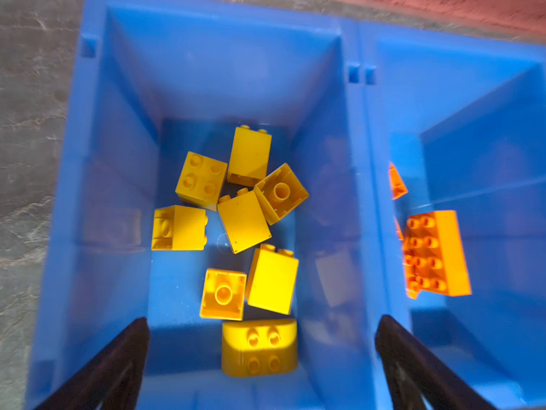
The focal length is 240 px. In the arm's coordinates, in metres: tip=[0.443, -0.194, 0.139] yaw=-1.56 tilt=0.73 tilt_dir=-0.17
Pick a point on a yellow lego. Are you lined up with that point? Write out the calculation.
Yellow lego: pixel (259, 344)
Spot straight below the gripper: (239, 295)
Offset right in the picture ≈ 0.016 m
Offset up in the picture ≈ -0.034 m
Picture right, in the arm's axes = (cos(yaw), sin(yaw)) = (cos(-1.56), sin(-1.56)) = (0.011, -1.000)
Picture up, in the arm's axes = (-sin(yaw), cos(yaw)) = (1.000, 0.011)
Move = offset right × picture right + offset up × picture up = 0.016 × (0.011, -1.000) + (-0.034) × (1.000, 0.011) = (-0.034, -0.016) m
Goal = tip + move = (0.443, -0.194) + (-0.034, -0.016) = (0.409, -0.210) m
Distance to move = √((-0.034)² + (-0.016)²) = 0.038 m
Lined up (within 0.02 m)? 0.038 ≥ 0.02, so no
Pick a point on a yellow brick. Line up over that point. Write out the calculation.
Yellow brick: pixel (273, 266)
Spot straight below the gripper: (239, 295)
Offset right in the picture ≈ 0.025 m
Offset up in the picture ≈ 0.020 m
Picture right, in the arm's axes = (cos(yaw), sin(yaw)) = (cos(-1.56), sin(-1.56)) = (0.011, -1.000)
Picture up, in the arm's axes = (-sin(yaw), cos(yaw)) = (1.000, 0.011)
Move = offset right × picture right + offset up × picture up = 0.025 × (0.011, -1.000) + 0.020 × (1.000, 0.011) = (0.020, -0.025) m
Goal = tip + move = (0.443, -0.194) + (0.020, -0.025) = (0.463, -0.219) m
Distance to move = √(0.020² + (-0.025)²) = 0.032 m
Already lined up (within 0.02 m)? 0.032 ≥ 0.02, so no
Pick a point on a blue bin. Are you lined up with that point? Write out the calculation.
Blue bin: pixel (487, 118)
Spot straight below the gripper: (239, 295)
Offset right in the picture ≈ 0.202 m
Offset up in the picture ≈ 0.131 m
Picture right, in the arm's axes = (cos(yaw), sin(yaw)) = (cos(-1.56), sin(-1.56)) = (0.011, -1.000)
Picture up, in the arm's axes = (-sin(yaw), cos(yaw)) = (1.000, 0.011)
Move = offset right × picture right + offset up × picture up = 0.202 × (0.011, -1.000) + 0.131 × (1.000, 0.011) = (0.133, -0.201) m
Goal = tip + move = (0.443, -0.194) + (0.133, -0.201) = (0.576, -0.395) m
Distance to move = √(0.133² + (-0.201)²) = 0.241 m
Lined up (within 0.02 m)? 0.241 ≥ 0.02, so no
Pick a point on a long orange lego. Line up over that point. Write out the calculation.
Long orange lego: pixel (436, 273)
Spot straight below the gripper: (239, 295)
Offset right in the picture ≈ 0.162 m
Offset up in the picture ≈ 0.013 m
Picture right, in the arm's axes = (cos(yaw), sin(yaw)) = (cos(-1.56), sin(-1.56)) = (0.011, -1.000)
Picture up, in the arm's axes = (-sin(yaw), cos(yaw)) = (1.000, 0.011)
Move = offset right × picture right + offset up × picture up = 0.162 × (0.011, -1.000) + 0.013 × (1.000, 0.011) = (0.015, -0.162) m
Goal = tip + move = (0.443, -0.194) + (0.015, -0.162) = (0.458, -0.356) m
Distance to move = √(0.015² + (-0.162)²) = 0.163 m
Already lined up (within 0.02 m)? 0.163 ≥ 0.02, so no
